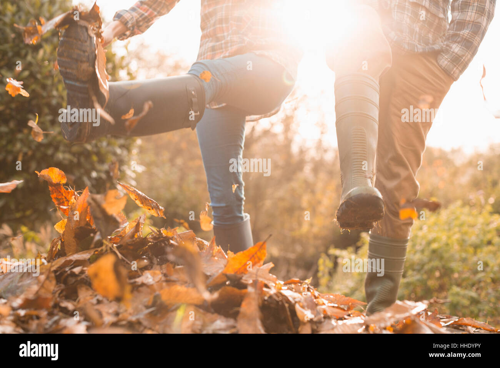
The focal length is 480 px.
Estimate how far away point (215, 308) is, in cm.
81.8
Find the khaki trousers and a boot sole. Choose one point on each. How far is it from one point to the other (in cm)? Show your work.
Khaki trousers: pixel (394, 102), depth ≈ 132.8 cm
Boot sole: pixel (76, 75), depth ≈ 95.3 cm
Offset in the image plane ≈ 75.1 cm
Depth offset = 132.8 - 95.3 = 37.5 cm
Straight-line distance = sqrt(offset in the image plane^2 + depth offset^2) = sqrt(75.1^2 + 37.5^2) = 83.9 cm
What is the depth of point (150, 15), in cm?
128.8
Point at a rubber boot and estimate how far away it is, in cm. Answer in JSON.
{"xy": [357, 149], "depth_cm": 106.5}
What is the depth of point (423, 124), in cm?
134.6
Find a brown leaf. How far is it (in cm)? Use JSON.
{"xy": [76, 223], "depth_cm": 93.6}
